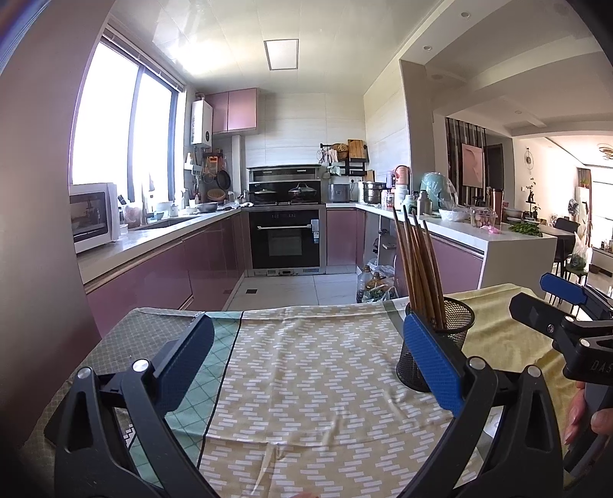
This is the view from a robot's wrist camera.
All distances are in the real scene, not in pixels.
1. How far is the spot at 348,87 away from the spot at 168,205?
Roughly 244 cm in a straight line.
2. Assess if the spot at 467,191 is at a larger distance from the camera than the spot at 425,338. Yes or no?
yes
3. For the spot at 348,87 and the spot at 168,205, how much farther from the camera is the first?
The spot at 348,87 is farther by 68 cm.
